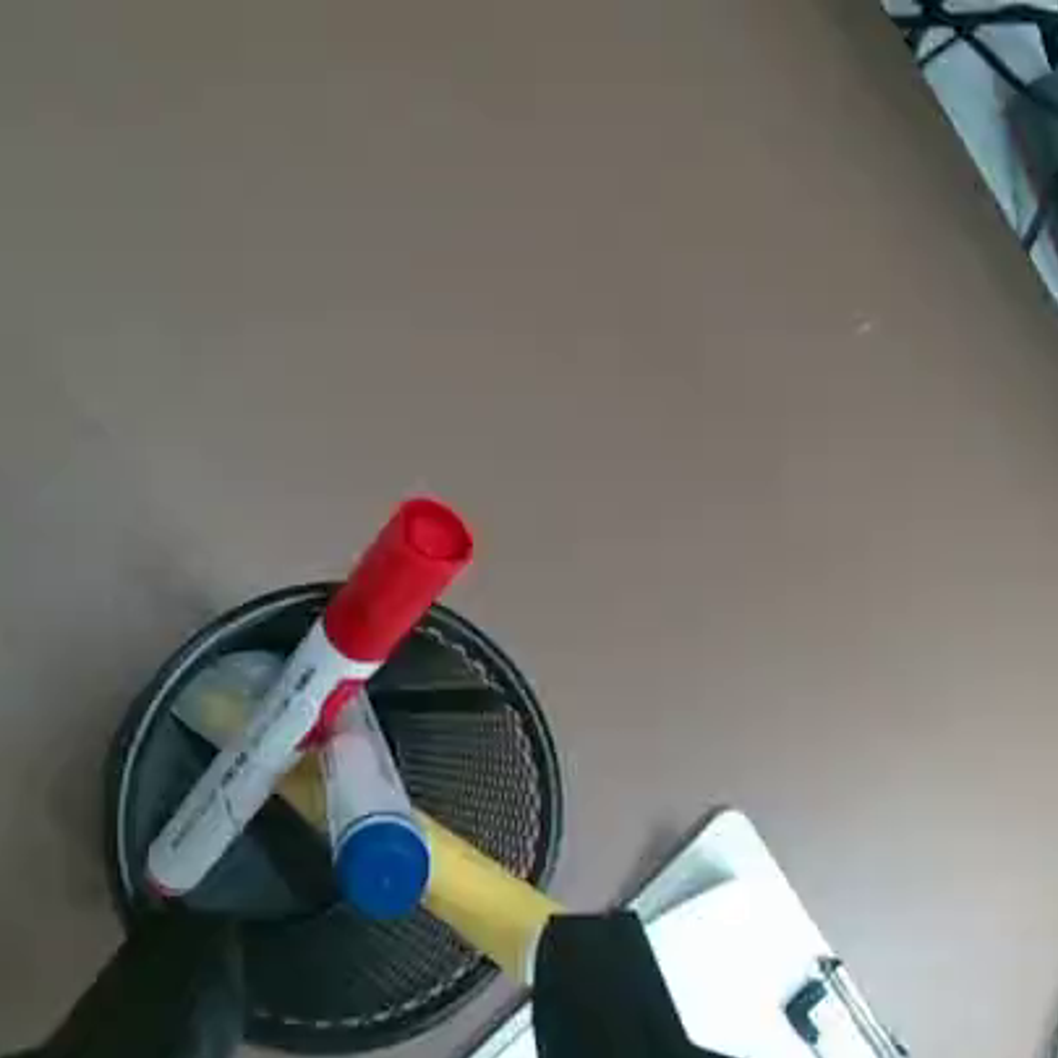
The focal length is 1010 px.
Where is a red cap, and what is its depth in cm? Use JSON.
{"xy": [427, 542], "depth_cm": 16.9}
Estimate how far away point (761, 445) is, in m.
0.358
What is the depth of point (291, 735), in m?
0.202
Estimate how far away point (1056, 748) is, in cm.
40.1
